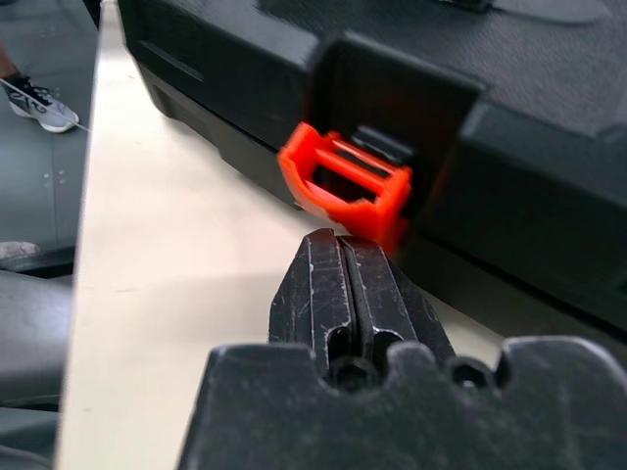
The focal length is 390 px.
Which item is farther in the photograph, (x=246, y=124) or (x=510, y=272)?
(x=246, y=124)

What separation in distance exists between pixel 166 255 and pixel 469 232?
8.7 cm

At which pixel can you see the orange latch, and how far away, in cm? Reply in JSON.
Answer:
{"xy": [346, 186], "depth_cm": 9.9}

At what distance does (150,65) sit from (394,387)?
0.14 meters

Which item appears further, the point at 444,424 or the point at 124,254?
the point at 124,254

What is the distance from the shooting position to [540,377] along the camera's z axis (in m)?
0.04

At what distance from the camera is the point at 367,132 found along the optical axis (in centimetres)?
9.8

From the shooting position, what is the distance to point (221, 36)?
10.2cm

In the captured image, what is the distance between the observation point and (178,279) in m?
0.11

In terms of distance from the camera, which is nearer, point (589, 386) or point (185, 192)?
point (589, 386)

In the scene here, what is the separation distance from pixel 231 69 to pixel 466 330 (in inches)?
3.89

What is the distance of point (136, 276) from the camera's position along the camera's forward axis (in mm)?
115

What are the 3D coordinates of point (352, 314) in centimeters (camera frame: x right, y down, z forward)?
(0.7, 1.3, 6.3)

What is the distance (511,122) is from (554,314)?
4.7 cm

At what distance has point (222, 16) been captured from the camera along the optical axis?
103mm

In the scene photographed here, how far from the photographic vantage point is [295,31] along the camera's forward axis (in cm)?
9.6

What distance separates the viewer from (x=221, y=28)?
10.2 cm

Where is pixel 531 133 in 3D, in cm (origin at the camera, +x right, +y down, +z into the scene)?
(4.5, -2.0, 7.7)
